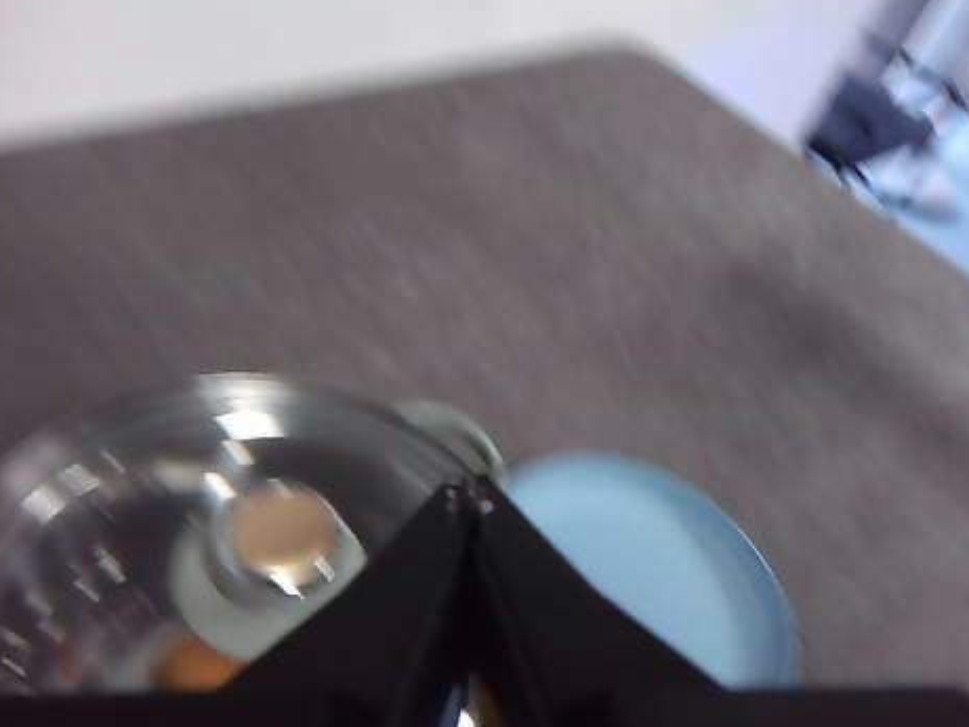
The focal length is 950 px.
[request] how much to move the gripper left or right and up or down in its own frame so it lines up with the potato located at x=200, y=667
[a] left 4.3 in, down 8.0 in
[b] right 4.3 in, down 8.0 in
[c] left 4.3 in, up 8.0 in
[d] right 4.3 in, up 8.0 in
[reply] a
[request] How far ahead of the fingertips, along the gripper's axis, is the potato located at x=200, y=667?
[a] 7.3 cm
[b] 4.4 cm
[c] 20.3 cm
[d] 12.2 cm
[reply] c
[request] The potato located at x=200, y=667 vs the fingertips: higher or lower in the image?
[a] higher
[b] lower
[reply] b
